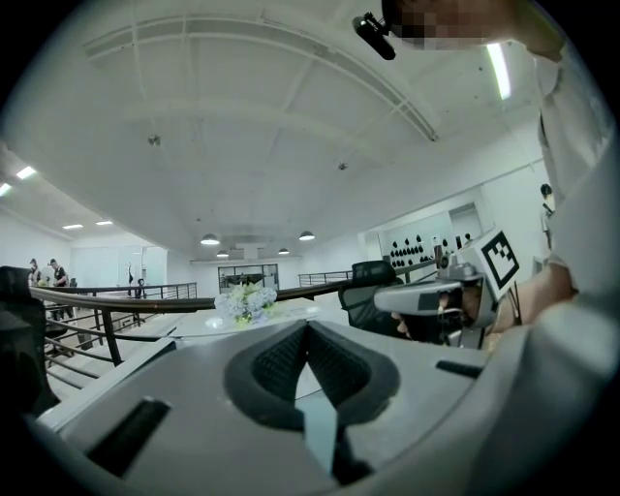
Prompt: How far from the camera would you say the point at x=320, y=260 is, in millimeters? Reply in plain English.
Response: Measured from the camera, the point at x=320, y=260 is 6409 mm away.

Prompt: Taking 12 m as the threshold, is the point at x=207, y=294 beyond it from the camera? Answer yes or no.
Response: No.

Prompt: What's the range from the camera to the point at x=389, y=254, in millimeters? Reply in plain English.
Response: The distance between the lens and the point at x=389, y=254 is 5394 mm.

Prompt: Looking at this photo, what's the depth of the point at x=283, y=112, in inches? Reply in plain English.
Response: The distance between the lens and the point at x=283, y=112 is 73.0 in.

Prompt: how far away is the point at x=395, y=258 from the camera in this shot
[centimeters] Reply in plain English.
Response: The range from the camera to the point at x=395, y=258 is 518.1 cm.

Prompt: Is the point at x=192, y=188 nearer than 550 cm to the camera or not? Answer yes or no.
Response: Yes.

